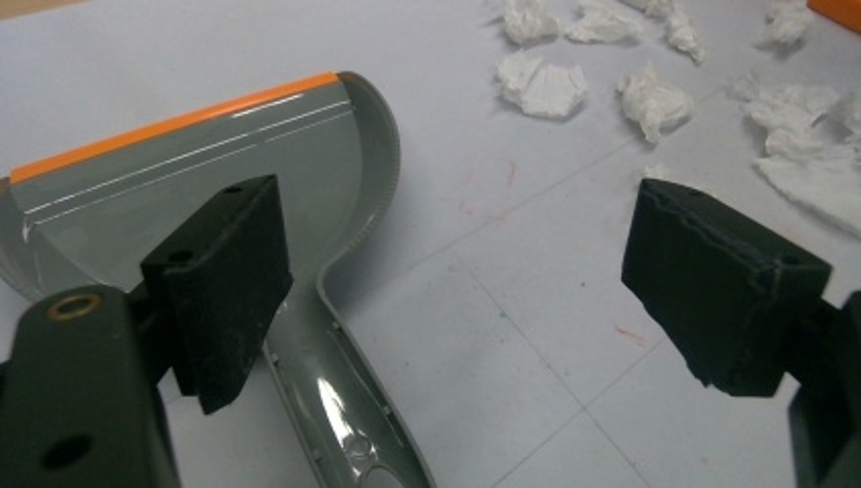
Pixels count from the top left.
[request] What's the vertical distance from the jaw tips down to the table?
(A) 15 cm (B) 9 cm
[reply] B
